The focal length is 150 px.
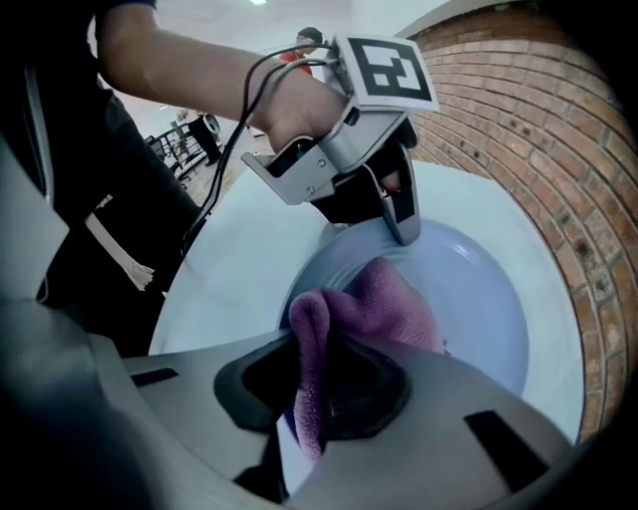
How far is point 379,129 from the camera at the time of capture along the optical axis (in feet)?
0.228

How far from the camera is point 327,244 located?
13.2 cm

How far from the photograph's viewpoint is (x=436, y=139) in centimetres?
57.6

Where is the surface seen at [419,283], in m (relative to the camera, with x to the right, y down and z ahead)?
(0.106, 0.031, 0.139)

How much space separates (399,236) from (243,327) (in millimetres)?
174

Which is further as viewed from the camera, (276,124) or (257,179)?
(257,179)

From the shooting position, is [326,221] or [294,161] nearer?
[294,161]

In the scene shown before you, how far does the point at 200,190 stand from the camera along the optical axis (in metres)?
1.994

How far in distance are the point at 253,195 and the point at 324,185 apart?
0.186 metres

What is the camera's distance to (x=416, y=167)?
0.951ft

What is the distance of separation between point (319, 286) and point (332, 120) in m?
0.126

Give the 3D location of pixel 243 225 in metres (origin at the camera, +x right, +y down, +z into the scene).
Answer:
(-0.107, -0.041, 0.204)

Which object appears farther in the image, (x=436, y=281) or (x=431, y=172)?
(x=431, y=172)

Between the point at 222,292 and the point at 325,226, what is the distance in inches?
5.65

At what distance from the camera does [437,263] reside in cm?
14.4

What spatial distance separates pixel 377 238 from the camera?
6.01 inches

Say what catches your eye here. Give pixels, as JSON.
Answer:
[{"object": "cloth", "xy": [384, 304]}]

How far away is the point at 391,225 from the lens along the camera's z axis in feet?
0.440
